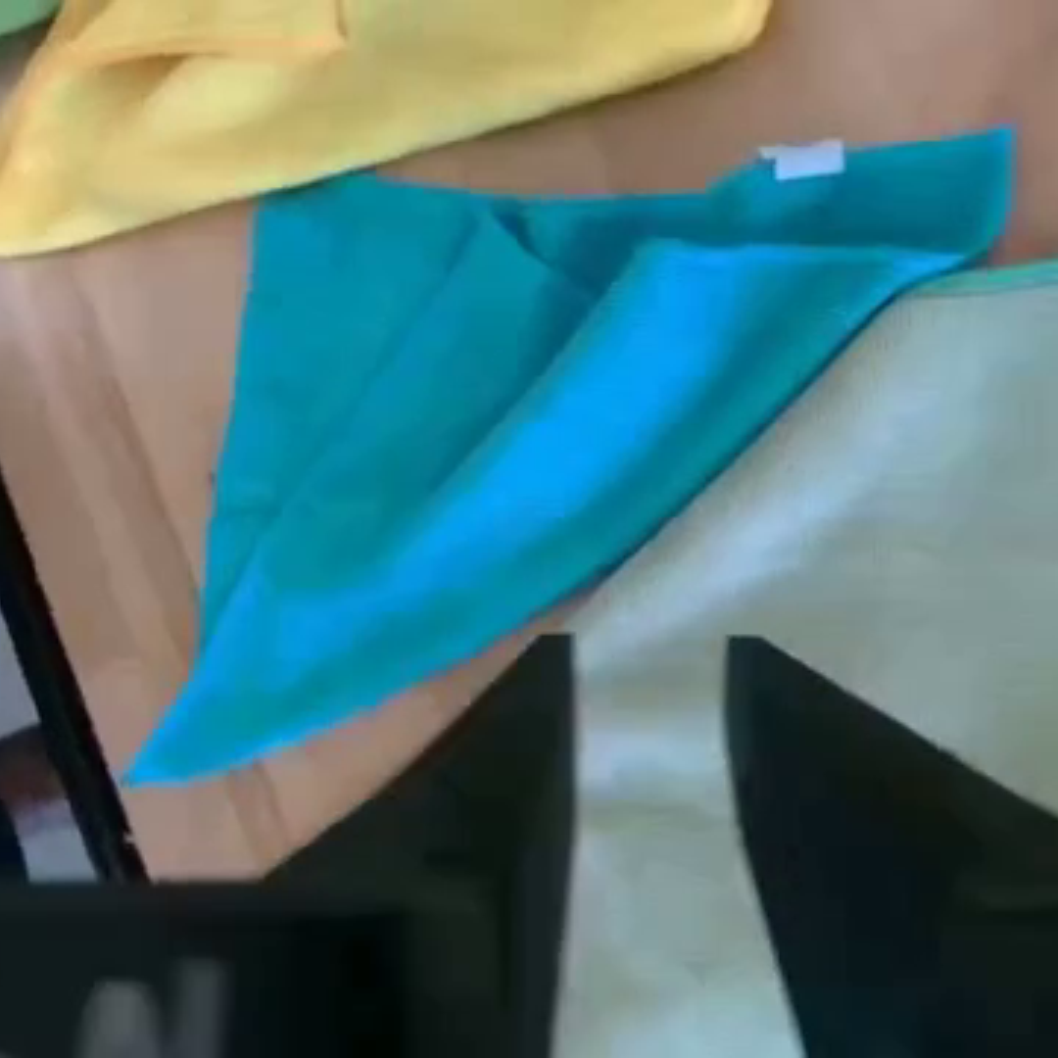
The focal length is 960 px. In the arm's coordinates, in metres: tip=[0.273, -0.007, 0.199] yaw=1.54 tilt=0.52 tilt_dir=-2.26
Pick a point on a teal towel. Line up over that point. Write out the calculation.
Teal towel: pixel (504, 442)
Spot straight below the gripper: (878, 559)
Gap right in the image ≈ -0.114 m
Gap up in the image ≈ 0.038 m
Image right, in the arm's axes = (cos(yaw), sin(yaw)) = (cos(1.54), sin(1.54)) = (0.031, 1.000)
Image up, in the arm's axes = (-sin(yaw), cos(yaw)) = (-1.000, 0.031)
Move = gap right × image right + gap up × image up = -0.114 × (0.031, 1.000) + 0.038 × (-1.000, 0.031) = (-0.042, -0.113) m
Goal = tip + move = (0.273, -0.007) + (-0.042, -0.113) = (0.231, -0.120) m
Distance to move = √((-0.042)² + (-0.113)²) = 0.121 m
Lined up already (within 0.02 m)? 0.121 ≥ 0.02, so no
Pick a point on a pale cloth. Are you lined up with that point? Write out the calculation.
Pale cloth: pixel (950, 589)
Spot straight below the gripper: (878, 559)
Gap right in the image ≈ 0.021 m
Gap up in the image ≈ -0.008 m
Image right, in the arm's axes = (cos(yaw), sin(yaw)) = (cos(1.54), sin(1.54)) = (0.031, 1.000)
Image up, in the arm's axes = (-sin(yaw), cos(yaw)) = (-1.000, 0.031)
Move = gap right × image right + gap up × image up = 0.021 × (0.031, 1.000) + (-0.008) × (-1.000, 0.031) = (0.009, 0.021) m
Goal = tip + move = (0.273, -0.007) + (0.009, 0.021) = (0.282, 0.014) m
Distance to move = √(0.009² + 0.021²) = 0.023 m
Lined up (within 0.02 m)? 0.023 ≥ 0.02, so no
